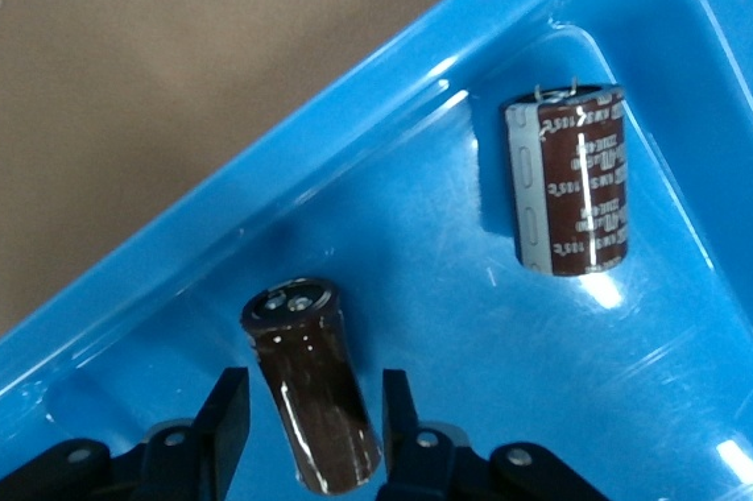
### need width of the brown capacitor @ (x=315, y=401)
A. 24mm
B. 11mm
A.

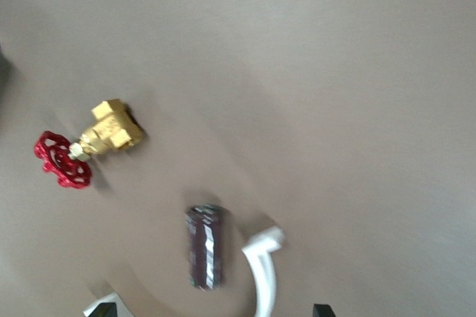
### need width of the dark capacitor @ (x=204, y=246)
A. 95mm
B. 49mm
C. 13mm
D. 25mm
D.

